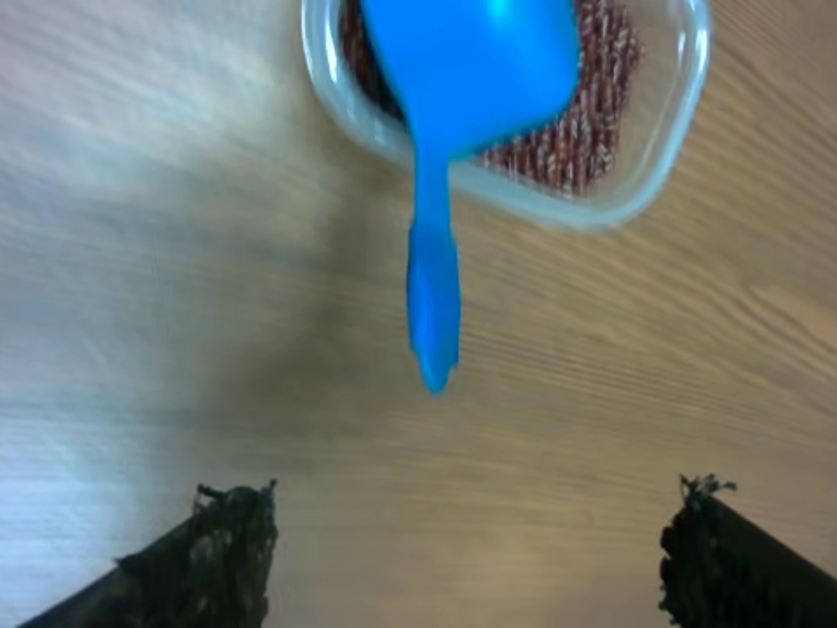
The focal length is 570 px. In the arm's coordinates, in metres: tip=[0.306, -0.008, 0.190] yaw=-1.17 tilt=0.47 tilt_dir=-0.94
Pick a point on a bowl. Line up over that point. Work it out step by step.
Bowl: at (658, 133)
Where the gripper would land: (296, 261)
Offset right in the image ~ 0.148 m
Offset up in the image ~ 0.058 m
Image right, in the arm's axes = (cos(yaw), sin(yaw)) = (cos(-1.17), sin(-1.17)) = (0.390, -0.921)
Image up, in the arm's axes = (-sin(yaw), cos(yaw)) = (0.921, 0.390)
Move = offset right * image right + offset up * image up = 0.148 * (0.390, -0.921) + 0.058 * (0.921, 0.390) = (0.111, -0.114) m
Goal = tip + move = (0.306, -0.008) + (0.111, -0.114) = (0.417, -0.122) m
Length of the move = sqrt(0.111**2 + (-0.114)**2) = 0.159 m
Already lined up (within 0.02 m)? 0.159 >= 0.02, so no
